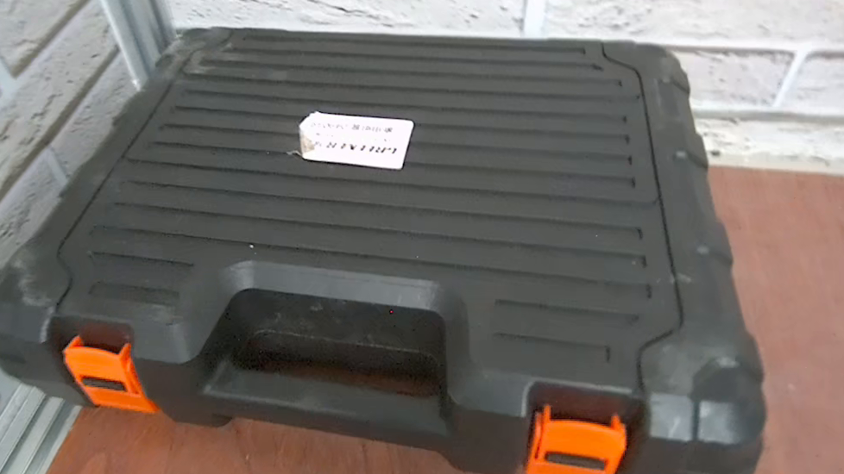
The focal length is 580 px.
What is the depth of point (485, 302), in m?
0.264
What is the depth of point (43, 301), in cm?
28.0
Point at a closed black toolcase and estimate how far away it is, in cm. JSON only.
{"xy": [388, 243], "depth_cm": 28.9}
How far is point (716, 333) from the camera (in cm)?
24.4
